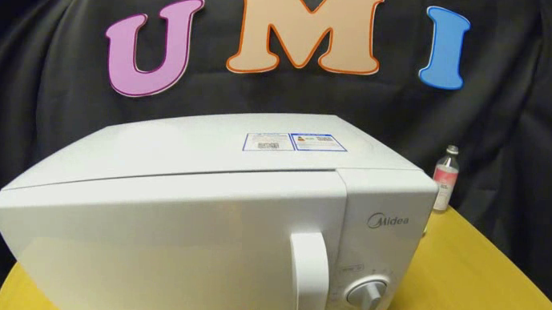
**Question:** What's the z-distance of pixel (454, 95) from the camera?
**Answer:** 21.0 inches.

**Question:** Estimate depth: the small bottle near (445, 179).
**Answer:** 18.4 inches.

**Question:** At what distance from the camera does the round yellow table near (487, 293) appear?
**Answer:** 9.7 inches.

